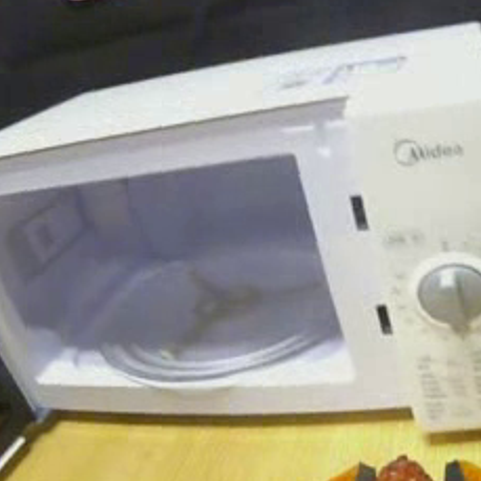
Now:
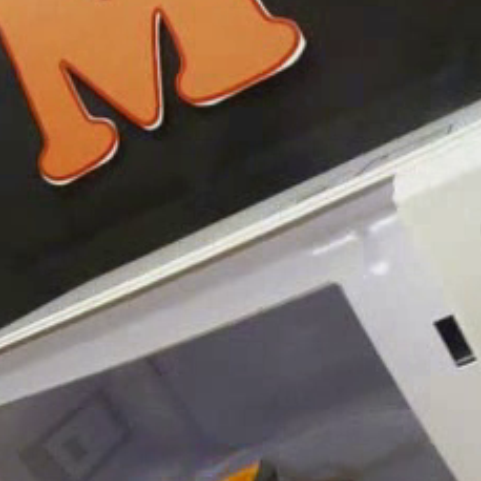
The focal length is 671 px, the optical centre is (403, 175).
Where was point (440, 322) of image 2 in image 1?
[352, 197]
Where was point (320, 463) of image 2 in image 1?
[239, 283]
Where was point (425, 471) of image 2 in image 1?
[317, 305]
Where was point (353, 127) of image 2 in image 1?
[341, 5]
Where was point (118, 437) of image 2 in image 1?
[79, 230]
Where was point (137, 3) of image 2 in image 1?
out of view
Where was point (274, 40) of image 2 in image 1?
out of view
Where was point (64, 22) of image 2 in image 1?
out of view
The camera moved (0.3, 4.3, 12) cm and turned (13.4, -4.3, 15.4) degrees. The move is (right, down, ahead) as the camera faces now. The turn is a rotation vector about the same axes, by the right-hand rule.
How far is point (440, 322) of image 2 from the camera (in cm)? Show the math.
Match in image 1: (352, 197)
Lens distortion: too large to triangulate
Depth by eye ≈ 23.9 cm
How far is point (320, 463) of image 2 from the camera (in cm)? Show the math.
Match in image 1: (239, 283)
Lens distortion: too large to triangulate
Depth by eye ≈ 44.0 cm
